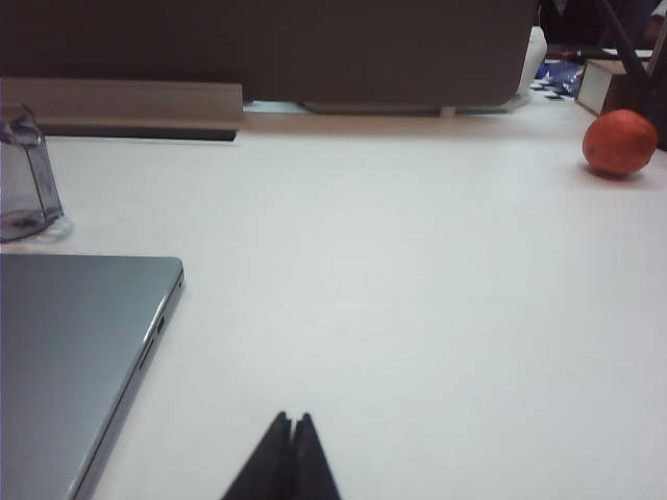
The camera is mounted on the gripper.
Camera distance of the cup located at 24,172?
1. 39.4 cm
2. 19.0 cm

1

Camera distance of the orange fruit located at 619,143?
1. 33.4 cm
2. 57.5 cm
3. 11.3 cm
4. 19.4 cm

2

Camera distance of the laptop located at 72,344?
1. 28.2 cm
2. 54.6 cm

1

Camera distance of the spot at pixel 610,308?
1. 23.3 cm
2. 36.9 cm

2

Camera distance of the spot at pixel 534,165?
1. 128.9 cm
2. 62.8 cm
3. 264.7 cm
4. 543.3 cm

2

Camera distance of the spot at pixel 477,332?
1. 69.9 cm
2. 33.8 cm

2

